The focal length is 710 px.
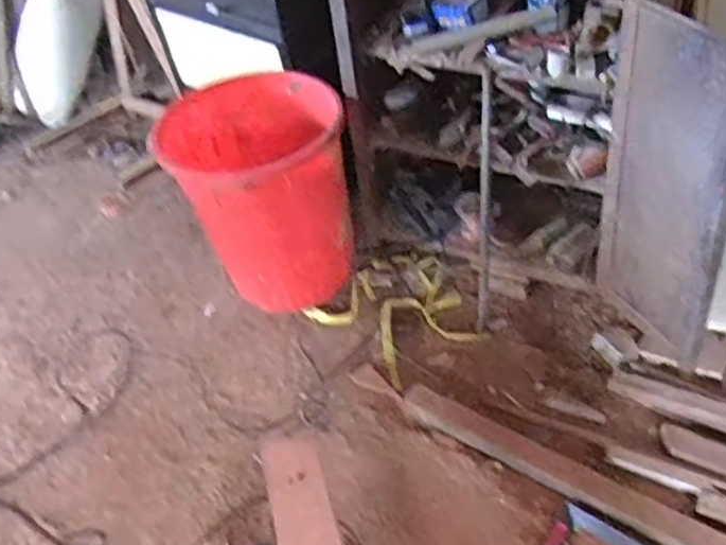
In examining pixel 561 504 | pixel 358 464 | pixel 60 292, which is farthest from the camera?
pixel 60 292

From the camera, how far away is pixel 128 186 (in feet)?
9.07

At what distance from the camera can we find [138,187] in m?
2.73

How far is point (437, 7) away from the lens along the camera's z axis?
5.991 ft

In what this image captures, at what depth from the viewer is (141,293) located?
2297 mm

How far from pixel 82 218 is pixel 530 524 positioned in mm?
1888

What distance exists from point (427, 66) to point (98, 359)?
3.970 feet

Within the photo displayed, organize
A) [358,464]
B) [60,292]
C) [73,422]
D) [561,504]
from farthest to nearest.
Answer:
1. [60,292]
2. [73,422]
3. [358,464]
4. [561,504]

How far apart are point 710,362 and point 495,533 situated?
71.8cm

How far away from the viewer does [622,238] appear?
5.447 ft

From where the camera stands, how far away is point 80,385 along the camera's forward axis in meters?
2.04

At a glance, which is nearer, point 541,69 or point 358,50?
point 541,69

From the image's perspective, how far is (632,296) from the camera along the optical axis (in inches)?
67.93

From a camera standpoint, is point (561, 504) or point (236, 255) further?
point (236, 255)

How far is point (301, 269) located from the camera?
2.06 meters

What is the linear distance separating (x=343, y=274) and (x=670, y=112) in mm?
1072

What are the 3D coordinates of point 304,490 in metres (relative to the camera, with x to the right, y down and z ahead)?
(-0.058, 0.230, 0.770)

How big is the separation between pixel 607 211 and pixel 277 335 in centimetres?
98.9

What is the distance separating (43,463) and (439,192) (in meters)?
1.21

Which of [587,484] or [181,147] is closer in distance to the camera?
[587,484]

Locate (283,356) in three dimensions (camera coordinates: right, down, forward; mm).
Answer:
(-208, 232, 2014)

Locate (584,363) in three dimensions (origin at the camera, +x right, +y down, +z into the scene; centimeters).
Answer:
(59.5, 24.4, 182.9)

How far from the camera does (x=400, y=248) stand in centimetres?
216.5
